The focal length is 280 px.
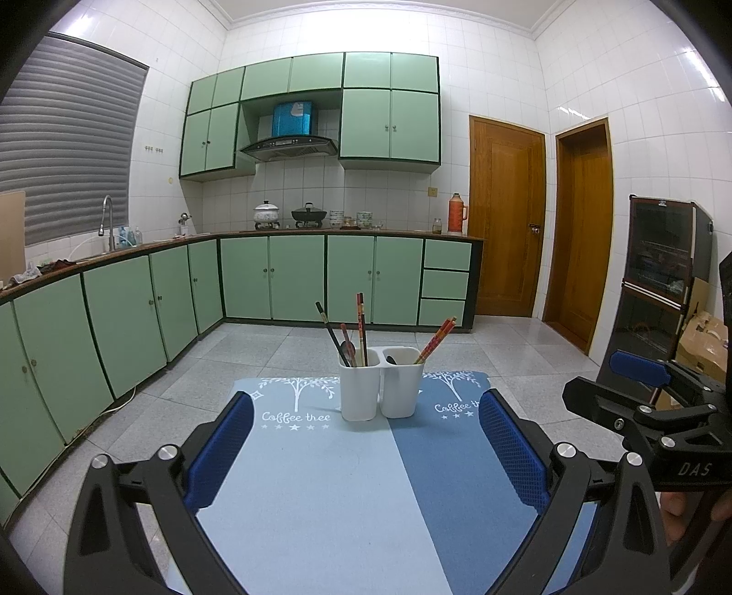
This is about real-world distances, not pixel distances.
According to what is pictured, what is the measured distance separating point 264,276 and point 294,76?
1751 mm

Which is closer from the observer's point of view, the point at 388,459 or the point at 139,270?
the point at 388,459

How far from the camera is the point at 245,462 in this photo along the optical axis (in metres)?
0.371

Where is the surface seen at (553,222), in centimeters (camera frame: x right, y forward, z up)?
(190.5, 226.7, 89.8)

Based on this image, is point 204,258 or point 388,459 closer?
point 388,459

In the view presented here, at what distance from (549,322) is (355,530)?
2.984m

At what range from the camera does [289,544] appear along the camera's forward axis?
245mm

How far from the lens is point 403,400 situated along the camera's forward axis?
1.612 ft

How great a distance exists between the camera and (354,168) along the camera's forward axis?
226.0 cm

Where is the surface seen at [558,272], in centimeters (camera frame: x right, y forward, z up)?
(199.4, 237.5, 40.1)

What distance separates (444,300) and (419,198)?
99.2cm

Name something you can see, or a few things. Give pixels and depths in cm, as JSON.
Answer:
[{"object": "tabletop", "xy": [320, 494], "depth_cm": 33.2}, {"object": "white twin-cup holder", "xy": [380, 383], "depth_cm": 48.6}]

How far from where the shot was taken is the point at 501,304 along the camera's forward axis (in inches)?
105.75

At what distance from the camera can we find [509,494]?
1.030 ft

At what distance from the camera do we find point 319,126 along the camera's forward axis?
220.8 centimetres

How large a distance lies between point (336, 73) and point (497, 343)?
2.557 m

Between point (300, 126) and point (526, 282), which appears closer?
point (300, 126)

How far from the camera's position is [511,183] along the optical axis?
90.29 inches
